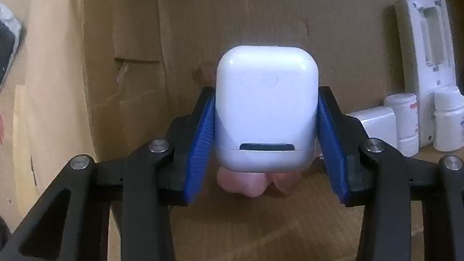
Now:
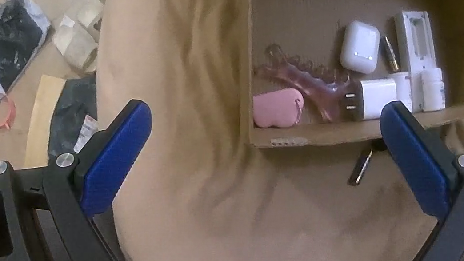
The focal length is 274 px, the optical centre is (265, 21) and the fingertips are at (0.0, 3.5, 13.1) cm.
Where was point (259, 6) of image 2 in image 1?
[177, 12]
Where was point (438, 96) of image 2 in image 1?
[458, 130]
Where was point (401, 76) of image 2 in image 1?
[404, 104]
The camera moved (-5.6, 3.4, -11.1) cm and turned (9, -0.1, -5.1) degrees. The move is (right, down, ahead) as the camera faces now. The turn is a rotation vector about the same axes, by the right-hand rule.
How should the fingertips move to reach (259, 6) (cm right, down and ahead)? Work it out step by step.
Match in image 1: (177, 12)
Lens distortion: small
With the camera's turn undone = (177, 12) rotated by (-9, 0.1, 5.1) degrees = (176, 47)
Shift in x = 176 − 259 = -83 px
Pixels from centre = 176 − 265 = -89 px
Depth = (focal length × move right − pixels from centre × move ahead) ÷ shift = (274 × (-5.6) − (-89) × (-11.1)) ÷ (-83) = (-1534.4 − 987.9) ÷ (-83) = -2522.3 ÷ (-83) = 30.4 cm
Right of the camera = (x − centre x) × depth ÷ focal length = (259 − 265) × 30.4 ÷ 274 = -0.7 cm
Down from the camera = (y − centre y) × depth ÷ focal length = (6 − 21) × 30.4 ÷ 274 = -1.7 cm
Offset = (right, down, depth) − fingertips = (-0.7, -1.7, 30.4) − (0.0, 3.5, 13.1) = (-0.7, -5.2, 17.3) cm
Between the fingers? no
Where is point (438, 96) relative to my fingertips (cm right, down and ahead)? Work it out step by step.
Match in image 1: (458, 130)
Lens distortion: too large to triangulate
Depth by eye ≈ 24.9 cm
Right of the camera ≈ 19.0 cm
Down from the camera ≈ 8.3 cm
Offset = (right, down, depth) − fingertips = (19.0, 8.3, 24.9) − (0.0, 3.5, 13.1) = (19.0, 4.8, 11.8) cm
Between the fingers? no
